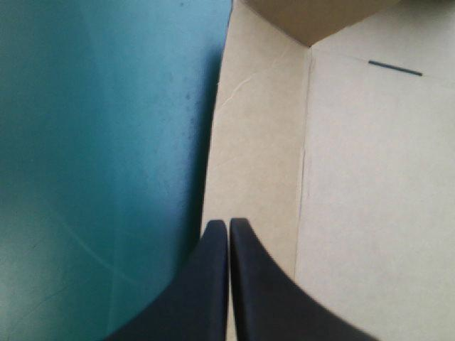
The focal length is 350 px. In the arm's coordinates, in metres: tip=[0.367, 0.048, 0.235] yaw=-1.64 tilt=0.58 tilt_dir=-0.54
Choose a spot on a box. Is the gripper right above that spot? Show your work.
Box: at (355, 177)
Going straight down, the gripper lands at: (170, 226)
Gap right in the image ≈ 0.171 m
Gap up in the image ≈ 0.036 m
Image right, in the arm's axes = (cos(yaw), sin(yaw)) = (cos(-1.64), sin(-1.64)) = (-0.069, -0.998)
Image up, in the arm's axes = (-sin(yaw), cos(yaw)) = (0.998, -0.069)
Move = gap right * image right + gap up * image up = 0.171 * (-0.069, -0.998) + 0.036 * (0.998, -0.069) = (0.024, -0.173) m
Goal = tip + move = (0.367, 0.048) + (0.024, -0.173) = (0.391, -0.125) m
Length of the move = sqrt(0.024^2 + (-0.173)^2) = 0.175 m
Lined up (within 0.02 m)? 0.175 >= 0.02, so no
